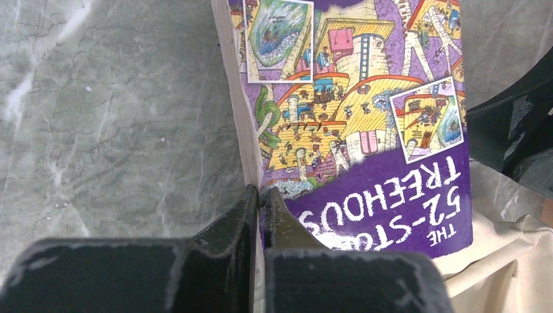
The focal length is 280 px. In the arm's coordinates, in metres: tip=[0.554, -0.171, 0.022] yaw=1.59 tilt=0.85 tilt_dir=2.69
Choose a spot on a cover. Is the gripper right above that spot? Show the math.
Cover: at (350, 63)
Going straight down, the gripper lands at: (252, 184)
Offset right in the picture ≈ 0.039 m
Offset up in the picture ≈ 0.066 m
Picture right, in the arm's axes = (cos(yaw), sin(yaw)) = (cos(1.59), sin(1.59)) = (-0.019, 1.000)
Picture up, in the arm's axes = (-sin(yaw), cos(yaw)) = (-1.000, -0.019)
Move = offset right × picture right + offset up × picture up = 0.039 × (-0.019, 1.000) + 0.066 × (-1.000, -0.019) = (-0.067, 0.038) m
New position = tip + move = (0.554, -0.171) + (-0.067, 0.038) = (0.487, -0.133) m
Length of the move = √((-0.067)² + 0.038²) = 0.077 m
Lined up (within 0.02 m)? 0.077 ≥ 0.02, so no
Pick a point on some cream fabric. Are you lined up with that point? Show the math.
Cream fabric: at (498, 273)
Going straight down, the gripper lands at: (252, 184)
Offset right in the picture ≈ 0.205 m
Offset up in the picture ≈ -0.088 m
Picture right, in the arm's axes = (cos(yaw), sin(yaw)) = (cos(1.59), sin(1.59)) = (-0.019, 1.000)
Picture up, in the arm's axes = (-sin(yaw), cos(yaw)) = (-1.000, -0.019)
Move = offset right × picture right + offset up × picture up = 0.205 × (-0.019, 1.000) + (-0.088) × (-1.000, -0.019) = (0.084, 0.207) m
New position = tip + move = (0.554, -0.171) + (0.084, 0.207) = (0.638, 0.036) m
Length of the move = √(0.084² + 0.207²) = 0.223 m
Lined up (within 0.02 m)? 0.223 ≥ 0.02, so no
